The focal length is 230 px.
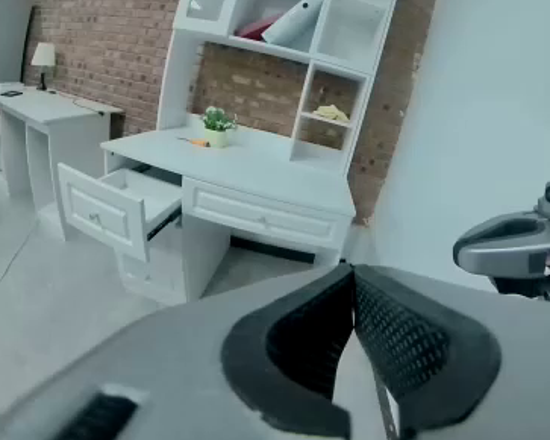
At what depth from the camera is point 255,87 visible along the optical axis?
1213 mm

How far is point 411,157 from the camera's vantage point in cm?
99.1

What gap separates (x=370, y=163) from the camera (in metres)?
1.294

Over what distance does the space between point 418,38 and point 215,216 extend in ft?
4.648

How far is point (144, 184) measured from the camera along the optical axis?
95.6 centimetres

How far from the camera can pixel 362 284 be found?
100mm

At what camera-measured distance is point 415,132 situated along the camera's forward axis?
955 millimetres

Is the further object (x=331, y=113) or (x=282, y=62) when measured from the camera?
(x=282, y=62)

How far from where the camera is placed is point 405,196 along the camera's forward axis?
1.024m

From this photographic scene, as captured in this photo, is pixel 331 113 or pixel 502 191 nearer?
pixel 502 191

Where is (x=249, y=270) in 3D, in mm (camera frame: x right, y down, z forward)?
(-168, 325, 1565)

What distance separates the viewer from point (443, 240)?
0.689 metres

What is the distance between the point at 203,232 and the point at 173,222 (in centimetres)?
27.2

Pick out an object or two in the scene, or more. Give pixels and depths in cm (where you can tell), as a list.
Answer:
- screwdriver (194, 138): 114.3 cm
- drawer (120, 202)

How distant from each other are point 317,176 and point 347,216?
0.953 ft

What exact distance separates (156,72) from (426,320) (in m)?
1.757

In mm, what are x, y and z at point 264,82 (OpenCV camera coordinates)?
(-100, -770, 1188)
